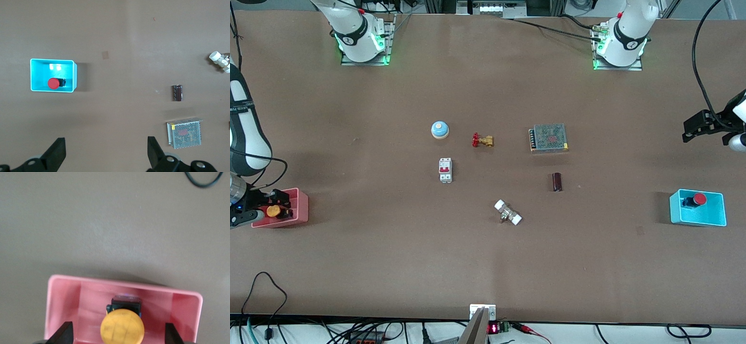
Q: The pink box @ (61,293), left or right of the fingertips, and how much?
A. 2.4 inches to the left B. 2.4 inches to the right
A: A
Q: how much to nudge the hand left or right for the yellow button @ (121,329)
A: 0.1 inches to the right
